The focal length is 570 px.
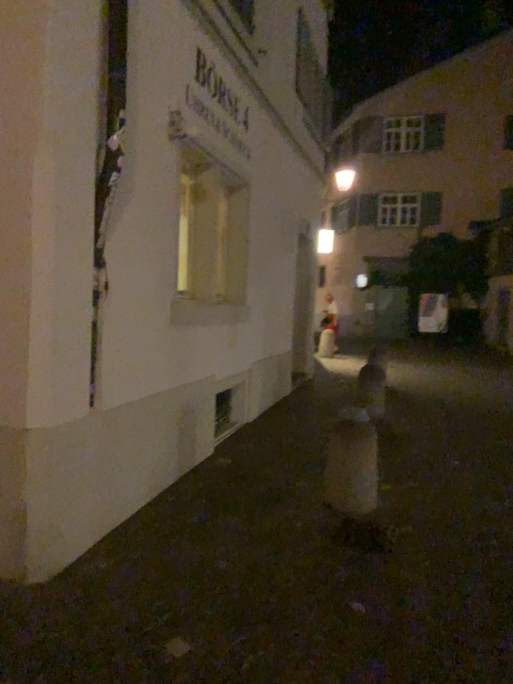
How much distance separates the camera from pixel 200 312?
476 centimetres

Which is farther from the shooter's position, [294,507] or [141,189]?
[294,507]

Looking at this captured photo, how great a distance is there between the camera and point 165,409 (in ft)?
13.7

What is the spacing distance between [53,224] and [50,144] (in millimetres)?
375

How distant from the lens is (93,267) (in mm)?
3117

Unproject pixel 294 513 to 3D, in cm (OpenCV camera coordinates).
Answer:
(26, 123, 391)

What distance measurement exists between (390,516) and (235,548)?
126cm

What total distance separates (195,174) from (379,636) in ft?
12.2

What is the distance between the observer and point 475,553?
3551 mm

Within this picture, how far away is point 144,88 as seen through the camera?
11.7 ft

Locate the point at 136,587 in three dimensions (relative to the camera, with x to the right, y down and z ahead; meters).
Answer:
(-0.59, 1.26, 2.82)

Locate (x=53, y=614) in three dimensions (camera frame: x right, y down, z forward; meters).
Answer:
(-0.90, 1.25, 2.54)

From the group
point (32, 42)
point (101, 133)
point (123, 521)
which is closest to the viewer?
point (32, 42)

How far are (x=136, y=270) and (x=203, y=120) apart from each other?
5.64 feet

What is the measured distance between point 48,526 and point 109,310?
121 cm

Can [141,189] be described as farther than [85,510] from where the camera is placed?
Yes

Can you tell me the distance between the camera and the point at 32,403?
9.04 feet

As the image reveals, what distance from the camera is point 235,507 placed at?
392cm

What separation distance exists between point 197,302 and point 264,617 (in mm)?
2787

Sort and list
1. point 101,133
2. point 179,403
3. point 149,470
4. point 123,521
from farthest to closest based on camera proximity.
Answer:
point 179,403
point 149,470
point 123,521
point 101,133

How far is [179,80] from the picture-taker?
13.4ft

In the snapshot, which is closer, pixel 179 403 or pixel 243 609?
pixel 243 609

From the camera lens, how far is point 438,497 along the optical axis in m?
4.46
